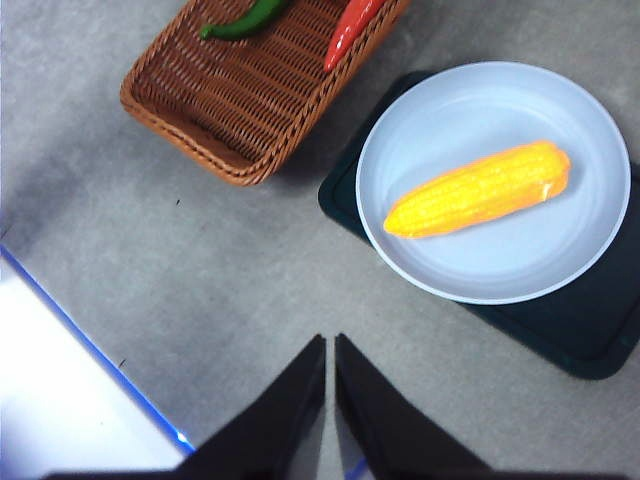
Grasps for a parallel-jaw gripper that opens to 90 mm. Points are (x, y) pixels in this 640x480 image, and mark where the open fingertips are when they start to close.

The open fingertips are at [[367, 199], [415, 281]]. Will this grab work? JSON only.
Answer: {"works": false, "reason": "off_balance"}

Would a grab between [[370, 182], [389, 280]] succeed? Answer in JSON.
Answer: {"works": false, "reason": "slips"}

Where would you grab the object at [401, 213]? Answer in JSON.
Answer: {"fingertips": [[460, 151], [495, 252]]}

